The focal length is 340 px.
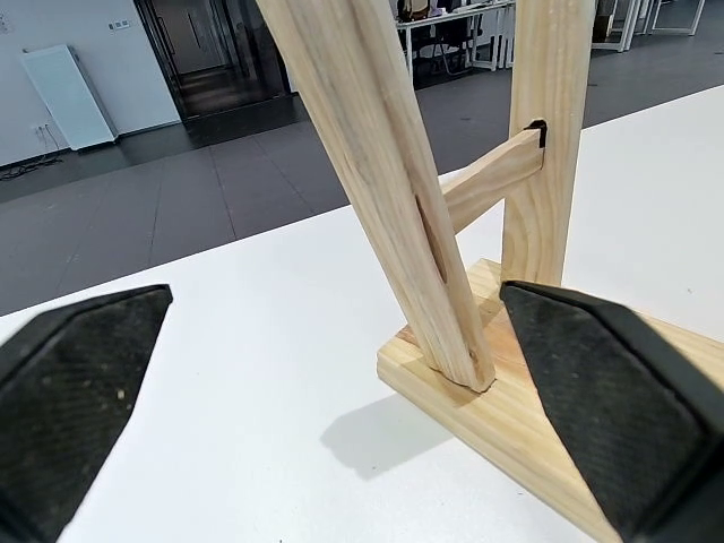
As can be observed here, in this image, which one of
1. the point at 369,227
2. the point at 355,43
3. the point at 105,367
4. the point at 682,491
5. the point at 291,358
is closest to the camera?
the point at 682,491

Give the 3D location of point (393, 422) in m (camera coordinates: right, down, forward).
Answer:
(0.024, 0.092, 0.225)

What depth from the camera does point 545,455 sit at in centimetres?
17.4

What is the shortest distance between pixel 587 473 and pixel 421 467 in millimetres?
152

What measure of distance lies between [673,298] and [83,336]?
0.372 metres

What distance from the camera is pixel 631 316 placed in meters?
0.065

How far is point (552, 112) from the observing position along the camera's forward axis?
0.581ft

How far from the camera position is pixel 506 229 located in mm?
231

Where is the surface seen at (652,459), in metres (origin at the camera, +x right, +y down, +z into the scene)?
(0.045, 0.027, 0.051)

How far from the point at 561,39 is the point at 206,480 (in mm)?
306

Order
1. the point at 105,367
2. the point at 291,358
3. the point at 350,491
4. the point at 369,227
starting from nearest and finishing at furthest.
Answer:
the point at 105,367, the point at 369,227, the point at 350,491, the point at 291,358

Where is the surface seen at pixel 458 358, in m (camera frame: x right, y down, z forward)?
(0.056, 0.041, 0.188)

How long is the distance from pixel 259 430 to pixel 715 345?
0.979 feet

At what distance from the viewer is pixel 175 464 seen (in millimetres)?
225

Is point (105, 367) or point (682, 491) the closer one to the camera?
point (682, 491)

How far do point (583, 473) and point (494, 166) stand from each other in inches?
5.88

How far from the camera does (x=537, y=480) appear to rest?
0.571ft

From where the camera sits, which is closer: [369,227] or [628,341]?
[628,341]

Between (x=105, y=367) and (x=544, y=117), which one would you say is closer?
(x=105, y=367)

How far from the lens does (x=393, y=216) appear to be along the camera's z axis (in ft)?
0.439

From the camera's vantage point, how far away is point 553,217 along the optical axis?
20.9 centimetres

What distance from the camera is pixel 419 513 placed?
182 mm

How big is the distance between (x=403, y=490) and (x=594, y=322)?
6.63 inches
